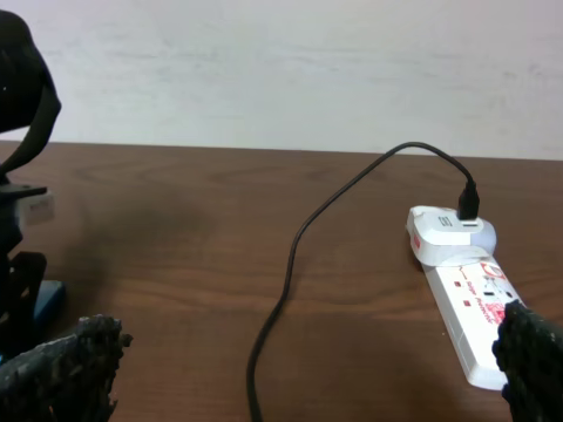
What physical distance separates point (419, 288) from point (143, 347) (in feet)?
0.78

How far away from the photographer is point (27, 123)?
23.5 centimetres

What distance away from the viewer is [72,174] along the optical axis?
1.793ft

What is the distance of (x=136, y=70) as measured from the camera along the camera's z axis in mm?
572

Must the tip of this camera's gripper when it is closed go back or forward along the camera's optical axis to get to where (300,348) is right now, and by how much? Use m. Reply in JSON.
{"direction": "forward", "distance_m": 0.196}

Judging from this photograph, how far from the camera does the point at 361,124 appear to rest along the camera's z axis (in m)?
0.59

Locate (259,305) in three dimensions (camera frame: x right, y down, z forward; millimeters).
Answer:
(-18, 81, 329)

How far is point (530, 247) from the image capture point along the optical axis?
0.40m

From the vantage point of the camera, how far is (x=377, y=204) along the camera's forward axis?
1.553 feet

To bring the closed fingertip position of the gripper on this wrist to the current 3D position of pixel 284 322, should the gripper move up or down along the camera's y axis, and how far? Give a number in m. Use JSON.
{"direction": "down", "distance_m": 0.057}

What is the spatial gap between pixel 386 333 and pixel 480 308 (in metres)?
0.07

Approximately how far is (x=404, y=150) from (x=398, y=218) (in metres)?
0.20

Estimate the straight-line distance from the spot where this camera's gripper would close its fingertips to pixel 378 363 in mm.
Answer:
210

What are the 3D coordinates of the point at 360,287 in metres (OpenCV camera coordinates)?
(0.073, 0.070, 0.347)

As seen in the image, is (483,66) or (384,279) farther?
(483,66)

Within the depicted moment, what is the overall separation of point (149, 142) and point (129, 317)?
0.38m

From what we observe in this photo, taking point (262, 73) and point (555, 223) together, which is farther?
point (262, 73)

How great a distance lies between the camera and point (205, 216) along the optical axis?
45.0 centimetres

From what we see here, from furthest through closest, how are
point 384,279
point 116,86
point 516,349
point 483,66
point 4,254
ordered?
point 116,86
point 483,66
point 384,279
point 4,254
point 516,349

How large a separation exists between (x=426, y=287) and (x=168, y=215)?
29.4 cm

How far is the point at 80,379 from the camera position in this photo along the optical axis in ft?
0.27

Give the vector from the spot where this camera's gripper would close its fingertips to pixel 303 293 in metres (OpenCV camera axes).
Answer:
(0.016, 0.040, 0.247)

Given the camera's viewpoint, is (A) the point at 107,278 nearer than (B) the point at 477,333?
No

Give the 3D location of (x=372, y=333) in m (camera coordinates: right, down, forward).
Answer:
(0.073, 0.098, 0.302)

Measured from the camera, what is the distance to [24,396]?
0.07 meters

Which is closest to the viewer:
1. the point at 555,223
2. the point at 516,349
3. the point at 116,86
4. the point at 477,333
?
the point at 516,349

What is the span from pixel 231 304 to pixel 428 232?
18.8 centimetres
